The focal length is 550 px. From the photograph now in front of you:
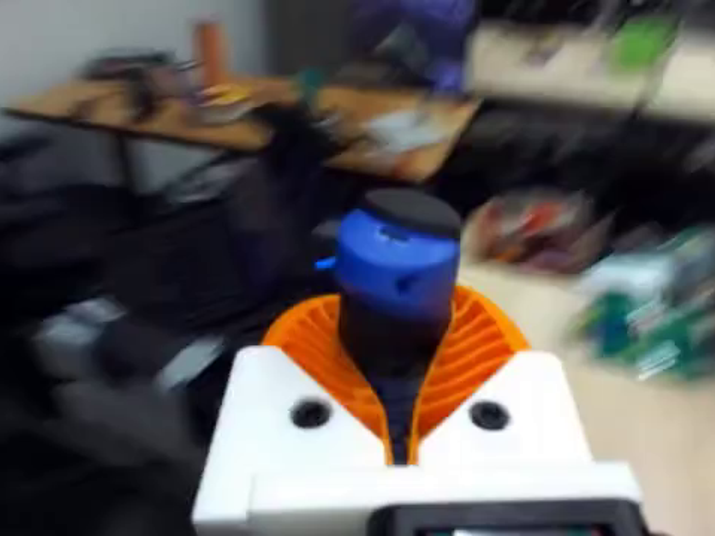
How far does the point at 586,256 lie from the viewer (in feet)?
3.772

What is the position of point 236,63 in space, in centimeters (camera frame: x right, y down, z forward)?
(-64.3, -109.2, 291.9)

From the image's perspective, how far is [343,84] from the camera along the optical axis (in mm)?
2003

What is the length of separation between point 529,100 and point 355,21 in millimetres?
698

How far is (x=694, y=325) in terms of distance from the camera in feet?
2.659

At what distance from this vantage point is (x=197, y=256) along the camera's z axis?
945mm

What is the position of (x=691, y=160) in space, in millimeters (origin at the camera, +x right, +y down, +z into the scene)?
(1406, -455, 2218)

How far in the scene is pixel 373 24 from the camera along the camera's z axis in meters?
1.542

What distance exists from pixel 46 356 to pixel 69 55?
6.251 ft

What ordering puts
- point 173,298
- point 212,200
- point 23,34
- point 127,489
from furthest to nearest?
1. point 23,34
2. point 127,489
3. point 212,200
4. point 173,298

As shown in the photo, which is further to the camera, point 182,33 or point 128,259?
point 182,33

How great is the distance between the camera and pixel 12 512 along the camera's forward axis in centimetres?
131.6

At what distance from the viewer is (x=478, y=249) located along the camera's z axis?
114.5 centimetres

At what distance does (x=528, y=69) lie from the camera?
2111mm

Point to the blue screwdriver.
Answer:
[396, 289]

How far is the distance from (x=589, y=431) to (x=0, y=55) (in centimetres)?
205.5

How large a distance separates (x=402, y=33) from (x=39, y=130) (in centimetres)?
139.1

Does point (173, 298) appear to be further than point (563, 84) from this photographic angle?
No
